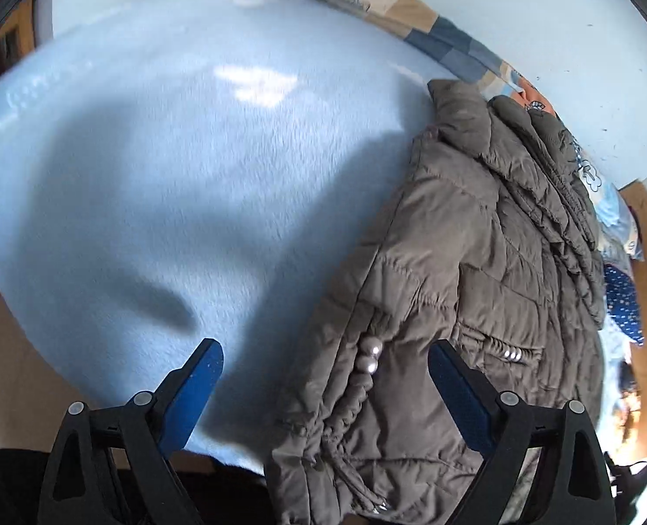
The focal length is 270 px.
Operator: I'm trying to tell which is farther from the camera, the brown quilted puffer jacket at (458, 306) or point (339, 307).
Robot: the brown quilted puffer jacket at (458, 306)
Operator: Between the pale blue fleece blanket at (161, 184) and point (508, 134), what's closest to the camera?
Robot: the pale blue fleece blanket at (161, 184)
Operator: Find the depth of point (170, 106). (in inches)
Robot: approximately 6.7 inches
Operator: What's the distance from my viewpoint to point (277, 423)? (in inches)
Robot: approximately 4.5 inches
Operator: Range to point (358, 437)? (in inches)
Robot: approximately 4.7 inches
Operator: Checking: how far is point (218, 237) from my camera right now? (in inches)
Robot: approximately 5.9 inches
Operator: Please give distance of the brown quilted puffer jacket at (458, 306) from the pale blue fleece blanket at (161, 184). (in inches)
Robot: approximately 8.0 inches
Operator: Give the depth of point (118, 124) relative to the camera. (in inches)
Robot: approximately 5.7 inches
